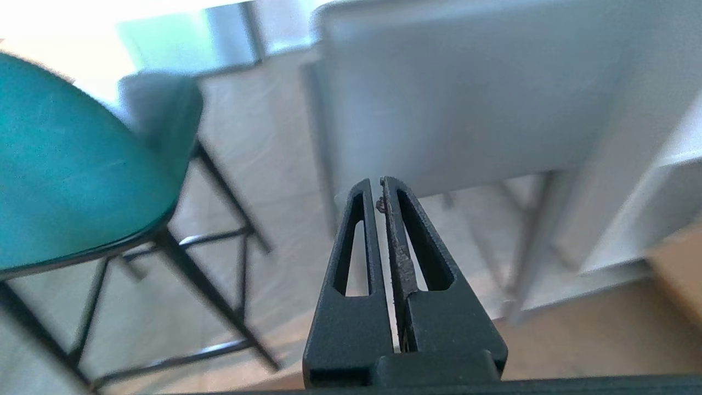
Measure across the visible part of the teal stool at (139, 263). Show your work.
Physical span: about 64.1 cm
Opposite edges: (139, 74), (139, 374)
Span in pixels = 374 - 74 = 300 px
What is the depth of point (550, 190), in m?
0.579
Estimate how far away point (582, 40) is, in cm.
37.7
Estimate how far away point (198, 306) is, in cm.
102.1
